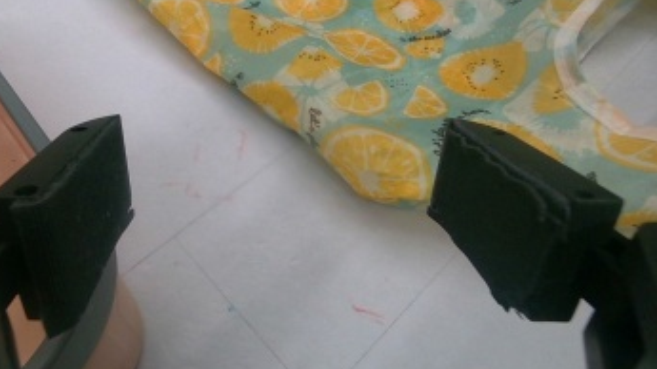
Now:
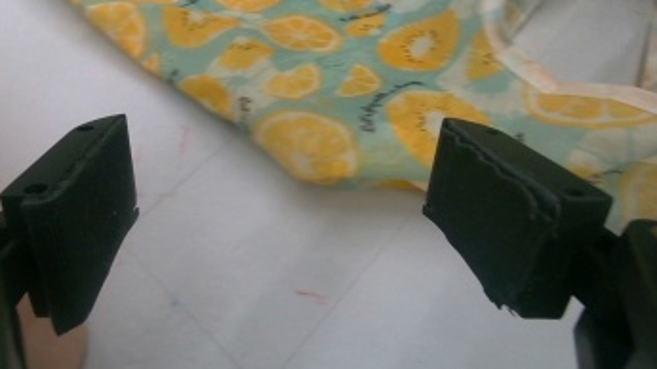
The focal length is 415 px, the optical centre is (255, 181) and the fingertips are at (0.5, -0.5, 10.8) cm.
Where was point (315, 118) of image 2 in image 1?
[386, 138]
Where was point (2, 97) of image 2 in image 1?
[58, 83]
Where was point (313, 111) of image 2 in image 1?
[383, 129]
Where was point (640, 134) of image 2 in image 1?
out of view
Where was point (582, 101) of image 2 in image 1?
out of view
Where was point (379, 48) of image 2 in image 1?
[441, 72]
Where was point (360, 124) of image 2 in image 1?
[433, 148]
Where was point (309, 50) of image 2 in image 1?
[374, 66]
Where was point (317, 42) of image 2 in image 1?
[380, 59]
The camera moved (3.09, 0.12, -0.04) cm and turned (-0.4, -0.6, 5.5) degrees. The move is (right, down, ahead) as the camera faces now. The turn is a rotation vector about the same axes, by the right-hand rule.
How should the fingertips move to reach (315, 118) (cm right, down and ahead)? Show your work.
Match in image 1: (386, 138)
Lens distortion: small
Without the rotation = (386, 138) rotated by (0.4, 0.6, -5.5) degrees = (386, 122)
Disparity in x = 386 - 315 = 71 px
Pixels from centre = 386 - 255 = 131 px
Depth = (focal length × move right - pixels from centre × move ahead) / disparity = (415 × 3.09 - 131 × (-0.04)) / 71 = (1282.35 - (-5.24)) / 71 = 1287.59 / 71 = 18.1 cm
Right of the camera = (x - centre x) × depth / focal length = (315 - 255) × 18.1 / 415 = 2.6 cm
Down from the camera = (y - centre y) × depth / focal length = (118 - 181) × 18.1 / 415 = -2.7 cm
From the fingertips = (right, down, depth) - fingertips = (2.6, -2.7, 18.1) - (0.5, -0.5, 10.8) = (2.1, -2.2, 7.3) cm
Would closing now pinch that exact spot? no
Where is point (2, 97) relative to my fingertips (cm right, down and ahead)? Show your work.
Match in image 1: (58, 83)
Lens distortion: small
Without the rotation = (58, 83) rotated by (0.4, 0.6, -5.5) degrees = (54, 100)
Disparity in x = 54 - 2 = 52 px
Pixels from centre = 54 - 255 = -201 px
Depth = (focal length × move right - pixels from centre × move ahead) / disparity = (415 × 3.09 - (-201) × (-0.04)) / 52 = (1282.35 - 8.04) / 52 = 1274.31 / 52 = 24.5 cm
Right of the camera = (x - centre x) × depth / focal length = (2 - 255) × 24.5 / 415 = -14.9 cm
Down from the camera = (y - centre y) × depth / focal length = (97 - 181) × 24.5 / 415 = -5.0 cm
From the fingertips = (right, down, depth) - fingertips = (-14.9, -5.0, 24.5) - (0.5, -0.5, 10.8) = (-15.4, -4.5, 13.7) cm
Would closing now pinch that exact spot? no
